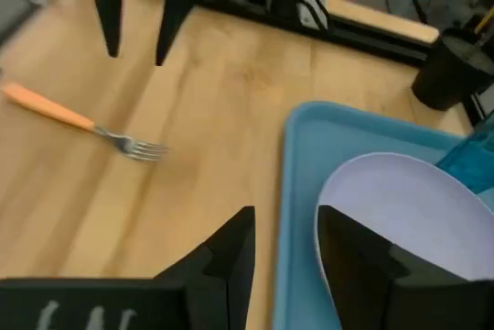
To push the orange handle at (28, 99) toward the gripper, which side of it should your hand go on, left or right, as seen from the camera? Left
If a perception system reported the orange handle's side relative to the gripper in the camera view without error, which side would it report, right or left? Left
